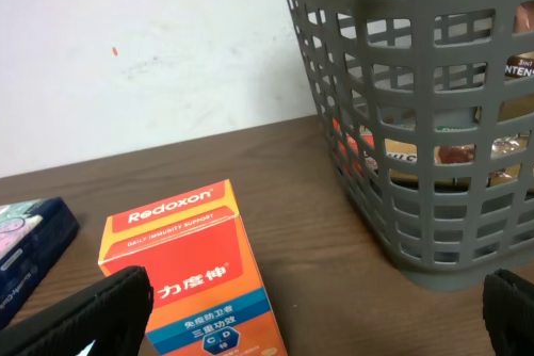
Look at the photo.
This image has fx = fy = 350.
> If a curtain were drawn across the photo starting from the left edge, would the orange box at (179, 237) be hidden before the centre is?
yes
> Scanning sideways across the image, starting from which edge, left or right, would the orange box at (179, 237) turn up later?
right
